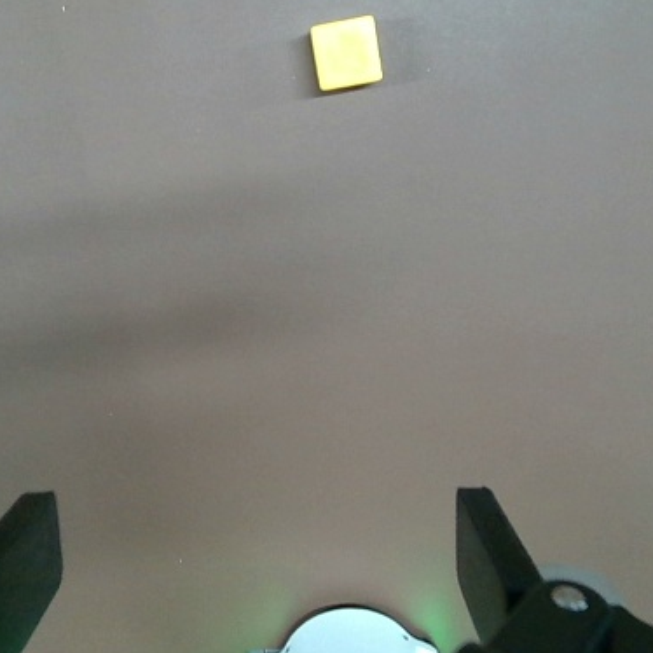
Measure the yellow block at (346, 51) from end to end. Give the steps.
Real span ≈ 5.1 cm
Edge pixels: (341, 19), (352, 86)
Apparent span = √((352 − 341)² + (86 − 19)²) = 68 px
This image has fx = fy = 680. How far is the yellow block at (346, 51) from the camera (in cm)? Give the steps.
Depth = focal length × real span / apparent span = 680 × 5.1 / 68 = 51.0 cm
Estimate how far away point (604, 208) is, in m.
0.60
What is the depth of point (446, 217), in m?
0.60
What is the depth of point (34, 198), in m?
0.60
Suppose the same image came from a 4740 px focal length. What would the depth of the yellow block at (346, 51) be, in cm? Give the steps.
Depth = focal length × real span / apparent span = 4740 × 5.1 / 68 = 355.5 cm
